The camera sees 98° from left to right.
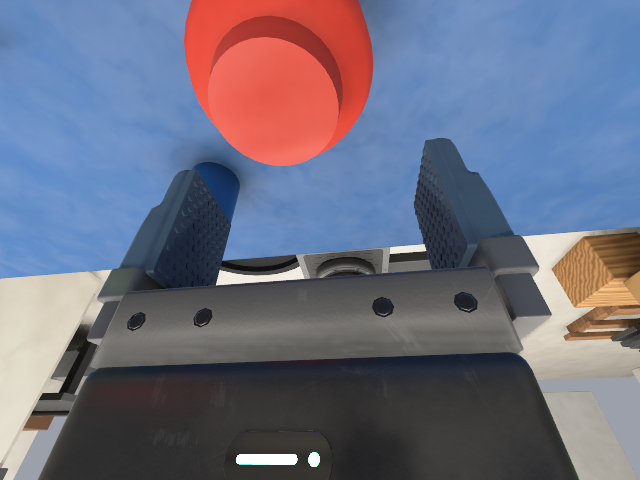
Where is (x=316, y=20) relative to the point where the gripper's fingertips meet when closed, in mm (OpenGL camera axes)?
(2, 79, 0)

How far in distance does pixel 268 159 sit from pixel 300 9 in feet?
0.238

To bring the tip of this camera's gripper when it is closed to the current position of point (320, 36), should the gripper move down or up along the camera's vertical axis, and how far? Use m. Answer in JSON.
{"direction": "up", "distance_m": 0.073}

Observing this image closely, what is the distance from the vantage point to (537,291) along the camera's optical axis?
2.63 inches

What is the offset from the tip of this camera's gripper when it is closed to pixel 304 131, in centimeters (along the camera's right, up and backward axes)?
(-0.5, 3.5, -2.2)

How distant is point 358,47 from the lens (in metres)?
0.143

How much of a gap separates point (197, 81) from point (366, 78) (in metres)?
0.094

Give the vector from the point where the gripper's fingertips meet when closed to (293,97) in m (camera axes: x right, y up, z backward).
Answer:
(-0.010, 0.046, -0.008)

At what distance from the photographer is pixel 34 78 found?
25.1 centimetres

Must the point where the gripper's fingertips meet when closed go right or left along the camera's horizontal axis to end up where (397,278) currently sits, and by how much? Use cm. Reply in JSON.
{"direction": "right", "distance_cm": 2.2}

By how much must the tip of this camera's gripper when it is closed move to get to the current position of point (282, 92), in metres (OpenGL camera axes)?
(-0.015, 0.048, -0.006)

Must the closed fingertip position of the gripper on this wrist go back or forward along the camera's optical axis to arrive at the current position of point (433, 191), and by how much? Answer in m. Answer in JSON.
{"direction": "back", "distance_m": 0.027}

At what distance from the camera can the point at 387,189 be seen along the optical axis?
356mm

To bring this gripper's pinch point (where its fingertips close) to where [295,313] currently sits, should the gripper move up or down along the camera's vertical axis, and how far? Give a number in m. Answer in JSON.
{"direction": "down", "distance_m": 0.041}

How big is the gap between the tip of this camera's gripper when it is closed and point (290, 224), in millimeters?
284

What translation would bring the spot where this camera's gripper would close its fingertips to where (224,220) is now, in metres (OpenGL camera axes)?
(-0.045, -0.014, -0.012)

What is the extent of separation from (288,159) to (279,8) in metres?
0.069

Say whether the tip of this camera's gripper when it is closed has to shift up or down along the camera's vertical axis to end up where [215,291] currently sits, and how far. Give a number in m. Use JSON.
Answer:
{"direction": "down", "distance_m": 0.037}

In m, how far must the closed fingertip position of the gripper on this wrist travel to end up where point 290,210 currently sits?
0.261

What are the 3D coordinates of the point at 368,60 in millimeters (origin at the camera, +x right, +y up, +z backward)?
(27, 99, -153)
